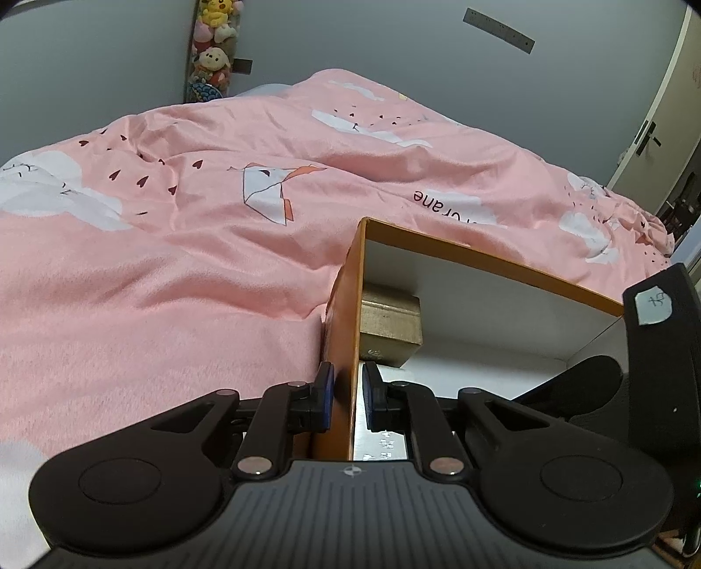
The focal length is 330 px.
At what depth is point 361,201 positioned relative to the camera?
0.36 metres

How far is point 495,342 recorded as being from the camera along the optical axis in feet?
0.96

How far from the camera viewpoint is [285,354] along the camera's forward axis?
193 millimetres

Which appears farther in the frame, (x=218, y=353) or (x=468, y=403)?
(x=218, y=353)

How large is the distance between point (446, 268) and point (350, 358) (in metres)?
0.12

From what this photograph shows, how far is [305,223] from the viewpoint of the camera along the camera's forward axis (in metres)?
0.28

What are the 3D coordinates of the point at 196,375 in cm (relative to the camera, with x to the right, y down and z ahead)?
(-7.7, 4.2, 14.5)

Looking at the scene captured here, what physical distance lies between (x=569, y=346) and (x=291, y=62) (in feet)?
6.11

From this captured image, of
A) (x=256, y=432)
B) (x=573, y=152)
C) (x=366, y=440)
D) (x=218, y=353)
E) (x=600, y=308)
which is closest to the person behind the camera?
(x=256, y=432)

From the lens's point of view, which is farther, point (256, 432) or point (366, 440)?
point (366, 440)

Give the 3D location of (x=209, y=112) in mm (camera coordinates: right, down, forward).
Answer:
(-194, -244, 367)

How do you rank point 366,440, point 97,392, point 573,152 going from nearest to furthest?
point 97,392
point 366,440
point 573,152

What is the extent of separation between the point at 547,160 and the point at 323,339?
1.99 metres

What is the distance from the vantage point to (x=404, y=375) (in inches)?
10.15

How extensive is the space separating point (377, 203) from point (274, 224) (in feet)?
0.51

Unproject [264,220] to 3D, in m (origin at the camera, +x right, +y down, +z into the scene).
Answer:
(-0.074, -0.060, 0.269)

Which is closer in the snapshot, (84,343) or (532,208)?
(84,343)

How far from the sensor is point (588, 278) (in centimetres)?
44.6

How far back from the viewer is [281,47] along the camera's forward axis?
139.9 cm

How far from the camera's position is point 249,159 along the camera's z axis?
1.075 feet

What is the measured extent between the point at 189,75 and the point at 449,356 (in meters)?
1.94

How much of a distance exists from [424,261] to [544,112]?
6.145 feet

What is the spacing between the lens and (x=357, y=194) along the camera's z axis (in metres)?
0.37
